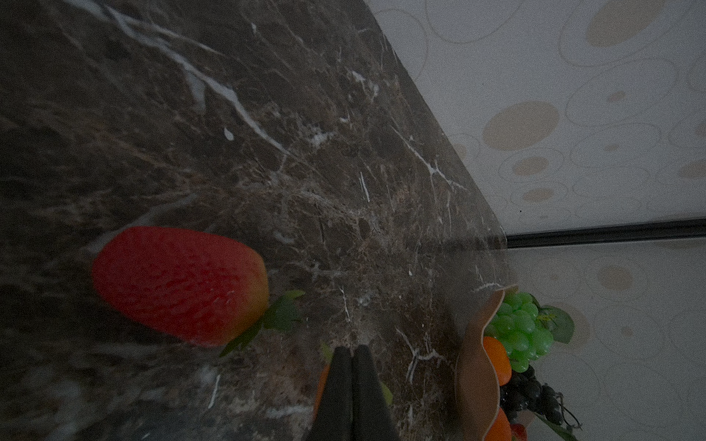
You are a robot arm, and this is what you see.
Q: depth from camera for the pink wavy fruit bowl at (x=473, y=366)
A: Approx. 25.2 centimeters
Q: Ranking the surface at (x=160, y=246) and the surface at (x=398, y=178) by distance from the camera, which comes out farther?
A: The surface at (x=398, y=178)
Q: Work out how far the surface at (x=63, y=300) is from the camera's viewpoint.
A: Approx. 8.5 centimeters
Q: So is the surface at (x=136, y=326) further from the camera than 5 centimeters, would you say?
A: Yes
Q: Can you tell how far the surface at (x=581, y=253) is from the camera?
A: Approx. 64.8 centimeters
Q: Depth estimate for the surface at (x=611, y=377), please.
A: Approx. 54.1 centimeters
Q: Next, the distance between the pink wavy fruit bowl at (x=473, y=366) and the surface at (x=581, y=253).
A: Approx. 62.5 centimeters
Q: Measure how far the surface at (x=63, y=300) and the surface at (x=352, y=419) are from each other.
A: Approx. 10.4 centimeters
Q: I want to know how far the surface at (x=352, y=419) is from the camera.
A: Approx. 6.4 centimeters
